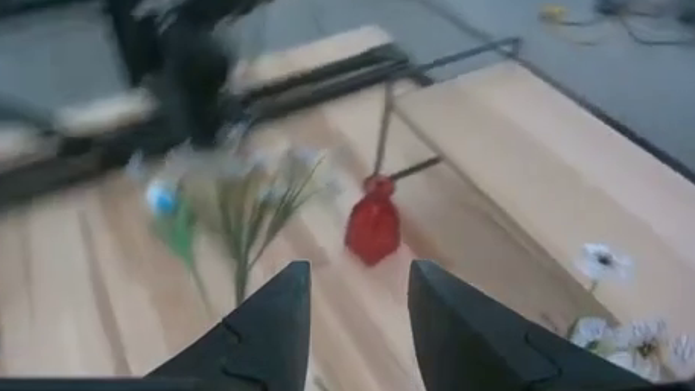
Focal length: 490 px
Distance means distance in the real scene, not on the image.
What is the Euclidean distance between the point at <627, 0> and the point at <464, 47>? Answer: Approx. 44.6 inches.
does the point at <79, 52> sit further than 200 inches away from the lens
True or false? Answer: False.
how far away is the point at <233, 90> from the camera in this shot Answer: Approx. 32.7 inches.
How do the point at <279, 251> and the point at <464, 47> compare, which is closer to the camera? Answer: The point at <279, 251>.
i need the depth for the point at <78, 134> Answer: Approx. 25.4 inches.
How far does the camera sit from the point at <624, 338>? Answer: Approx. 8.8 inches.
